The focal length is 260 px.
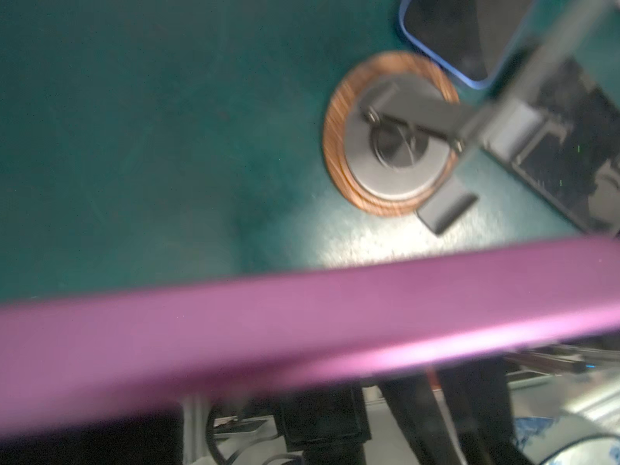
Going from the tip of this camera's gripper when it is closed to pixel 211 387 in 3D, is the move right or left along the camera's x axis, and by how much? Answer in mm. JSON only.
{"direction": "left", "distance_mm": 18}

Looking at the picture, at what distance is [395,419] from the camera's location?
0.084 m

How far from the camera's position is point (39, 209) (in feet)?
0.506

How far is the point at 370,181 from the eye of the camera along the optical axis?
0.542 ft

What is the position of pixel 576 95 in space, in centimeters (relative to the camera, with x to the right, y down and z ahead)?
(19.2, -9.2, 18.2)

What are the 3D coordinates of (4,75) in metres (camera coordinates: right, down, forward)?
(-0.161, -0.077, 0.137)

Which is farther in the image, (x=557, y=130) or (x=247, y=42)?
(x=557, y=130)

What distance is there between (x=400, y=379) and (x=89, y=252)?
0.186 m

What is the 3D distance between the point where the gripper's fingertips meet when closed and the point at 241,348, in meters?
0.056

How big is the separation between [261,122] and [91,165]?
101mm

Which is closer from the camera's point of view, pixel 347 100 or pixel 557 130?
pixel 347 100

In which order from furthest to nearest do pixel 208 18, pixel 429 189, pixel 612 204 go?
pixel 612 204 → pixel 429 189 → pixel 208 18

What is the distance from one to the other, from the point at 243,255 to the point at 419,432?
13.6cm

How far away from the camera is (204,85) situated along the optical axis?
0.149 m

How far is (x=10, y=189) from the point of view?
150 millimetres

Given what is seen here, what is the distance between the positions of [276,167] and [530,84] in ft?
0.603

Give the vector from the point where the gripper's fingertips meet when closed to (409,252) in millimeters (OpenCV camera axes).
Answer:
(73, -35, 97)

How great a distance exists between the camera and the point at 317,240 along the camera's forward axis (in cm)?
18.0

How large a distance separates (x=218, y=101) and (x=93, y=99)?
0.067 metres

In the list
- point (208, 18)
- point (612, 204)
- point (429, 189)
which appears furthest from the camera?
point (612, 204)

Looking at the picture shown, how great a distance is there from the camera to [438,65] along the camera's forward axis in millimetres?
162

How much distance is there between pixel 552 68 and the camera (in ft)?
0.577

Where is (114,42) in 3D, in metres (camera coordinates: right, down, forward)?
(-0.106, -0.096, 0.139)

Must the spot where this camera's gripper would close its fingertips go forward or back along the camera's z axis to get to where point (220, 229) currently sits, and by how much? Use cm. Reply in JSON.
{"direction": "forward", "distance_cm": 7.5}

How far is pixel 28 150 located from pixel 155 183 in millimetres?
66

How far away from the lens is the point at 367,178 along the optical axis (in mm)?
164
